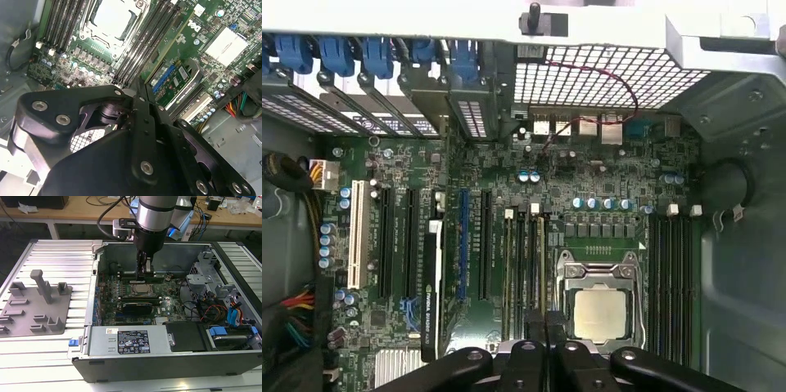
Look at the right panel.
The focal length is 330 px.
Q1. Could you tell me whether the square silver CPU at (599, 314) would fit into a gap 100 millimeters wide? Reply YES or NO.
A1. YES.

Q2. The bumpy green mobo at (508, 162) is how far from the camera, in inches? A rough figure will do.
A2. Around 11 inches.

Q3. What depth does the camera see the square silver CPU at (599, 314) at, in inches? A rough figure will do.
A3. Around 10 inches.

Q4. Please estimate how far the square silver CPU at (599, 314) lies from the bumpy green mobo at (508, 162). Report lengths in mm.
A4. Around 148 millimeters.

